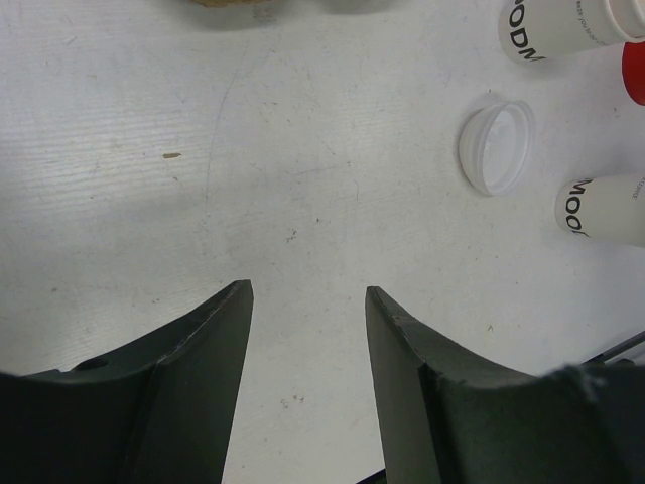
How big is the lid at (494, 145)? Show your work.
Real size ≈ 8.5 cm
Opposite edges: (483, 193), (505, 104)
Size in pixels = sqrt((505 - 483)^2 + (193 - 104)^2) = 92 px
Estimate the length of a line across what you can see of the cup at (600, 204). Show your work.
Real size ≈ 6.4 cm
Opposite edges: (600, 178), (600, 238)
Size in pixels = 238 - 178 = 60 px
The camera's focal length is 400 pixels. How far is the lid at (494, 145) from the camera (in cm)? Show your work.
Depth = focal length * real size / size in pixels = 400 * 8.5 / 92 = 37.0 cm
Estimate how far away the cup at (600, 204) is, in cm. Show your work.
Depth = focal length * real size / size in pixels = 400 * 6.4 / 60 = 42.7 cm
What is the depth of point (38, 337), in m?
0.271
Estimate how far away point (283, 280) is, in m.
0.339
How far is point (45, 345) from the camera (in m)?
0.274
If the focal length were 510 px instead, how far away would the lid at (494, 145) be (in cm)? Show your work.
Depth = focal length * real size / size in pixels = 510 * 8.5 / 92 = 47.1 cm
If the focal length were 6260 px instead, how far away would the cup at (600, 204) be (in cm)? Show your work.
Depth = focal length * real size / size in pixels = 6260 * 6.4 / 60 = 667.7 cm
